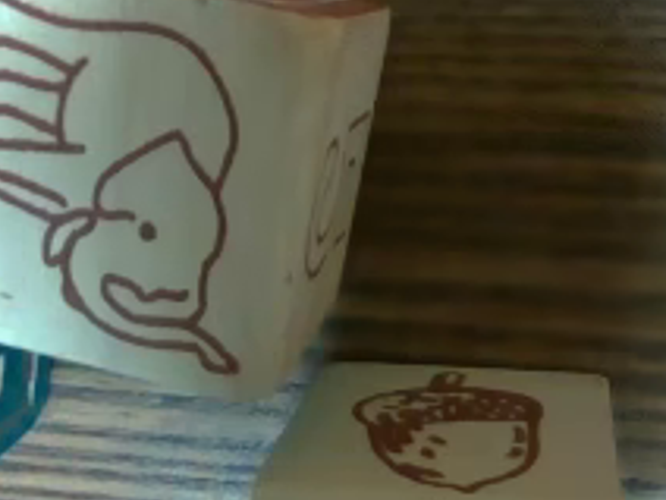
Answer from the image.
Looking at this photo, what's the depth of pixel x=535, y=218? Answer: About 10.3 centimetres from the camera.
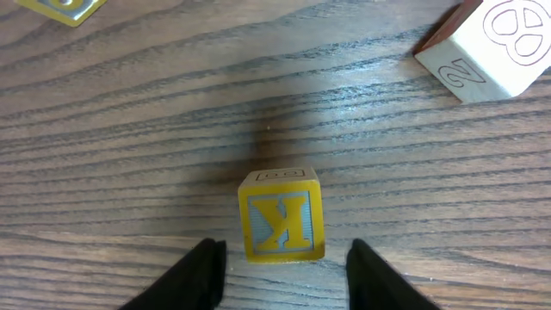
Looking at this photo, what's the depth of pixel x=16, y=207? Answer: About 13.9 centimetres from the camera.
